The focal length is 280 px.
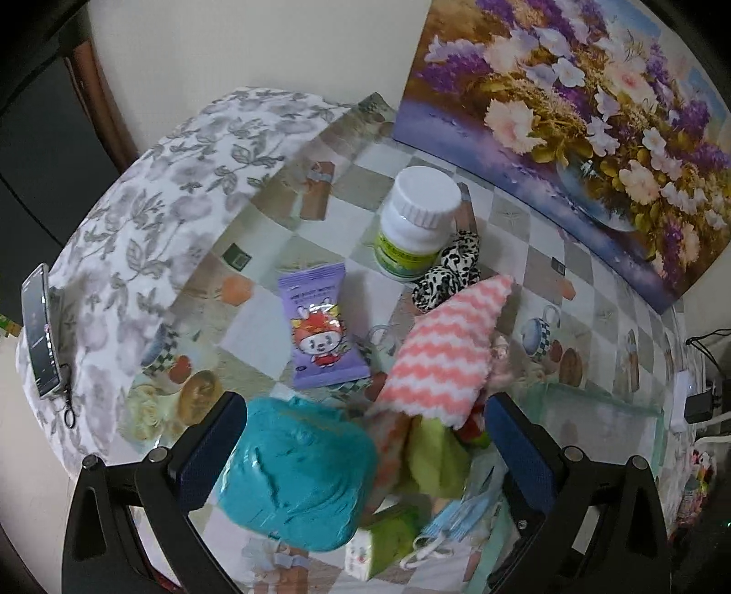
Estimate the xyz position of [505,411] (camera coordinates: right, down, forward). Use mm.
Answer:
(51, 35, 89)

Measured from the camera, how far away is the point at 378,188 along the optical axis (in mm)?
308

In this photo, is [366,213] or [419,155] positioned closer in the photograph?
[366,213]

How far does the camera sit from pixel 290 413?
0.137 metres

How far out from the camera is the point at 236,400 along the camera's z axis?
3.73 inches

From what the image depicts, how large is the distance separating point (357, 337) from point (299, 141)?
0.957 feet

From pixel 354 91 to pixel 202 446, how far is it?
0.526 m

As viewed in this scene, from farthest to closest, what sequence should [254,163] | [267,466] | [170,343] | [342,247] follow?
1. [254,163]
2. [342,247]
3. [170,343]
4. [267,466]

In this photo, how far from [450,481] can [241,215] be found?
0.922 feet

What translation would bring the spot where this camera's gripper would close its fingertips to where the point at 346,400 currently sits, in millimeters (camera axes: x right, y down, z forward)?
(-14, 36, 92)

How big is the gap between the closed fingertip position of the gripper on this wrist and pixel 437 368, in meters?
0.060

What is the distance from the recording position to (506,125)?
0.869 ft

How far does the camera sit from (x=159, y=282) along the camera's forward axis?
0.790 feet

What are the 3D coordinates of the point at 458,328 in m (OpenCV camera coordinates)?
(0.065, 0.010, 0.185)

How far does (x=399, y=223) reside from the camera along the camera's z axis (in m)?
0.198

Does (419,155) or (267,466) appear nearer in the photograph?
(267,466)

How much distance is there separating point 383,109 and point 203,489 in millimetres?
501

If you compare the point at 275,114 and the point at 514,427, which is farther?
the point at 275,114

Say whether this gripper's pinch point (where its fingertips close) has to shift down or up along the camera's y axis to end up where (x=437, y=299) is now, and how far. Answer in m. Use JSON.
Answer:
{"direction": "up", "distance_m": 0.047}

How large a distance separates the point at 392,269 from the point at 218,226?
0.198 metres

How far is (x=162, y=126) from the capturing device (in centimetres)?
59.2

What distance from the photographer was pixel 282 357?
23.0 centimetres

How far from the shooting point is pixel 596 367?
0.253 metres

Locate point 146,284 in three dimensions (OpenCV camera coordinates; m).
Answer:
(-0.237, -0.032, 0.238)

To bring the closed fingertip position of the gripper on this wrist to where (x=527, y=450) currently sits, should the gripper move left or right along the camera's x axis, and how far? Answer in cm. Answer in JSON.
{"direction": "right", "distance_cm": 5.2}

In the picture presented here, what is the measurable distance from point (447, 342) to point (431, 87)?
325 millimetres

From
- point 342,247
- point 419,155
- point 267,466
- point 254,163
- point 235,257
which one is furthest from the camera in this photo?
point 419,155
